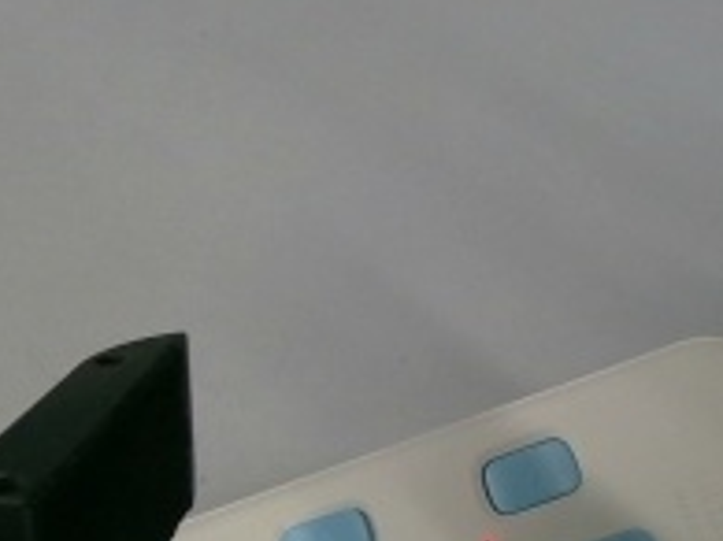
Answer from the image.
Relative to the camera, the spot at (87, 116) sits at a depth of 26.8 centimeters.
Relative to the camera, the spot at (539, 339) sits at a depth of 19.2 centimeters.
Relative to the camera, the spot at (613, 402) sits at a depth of 15.3 centimeters.
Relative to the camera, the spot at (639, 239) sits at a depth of 19.7 centimeters.
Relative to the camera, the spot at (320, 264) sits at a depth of 21.9 centimeters.
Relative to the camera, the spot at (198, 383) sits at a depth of 21.2 centimeters.
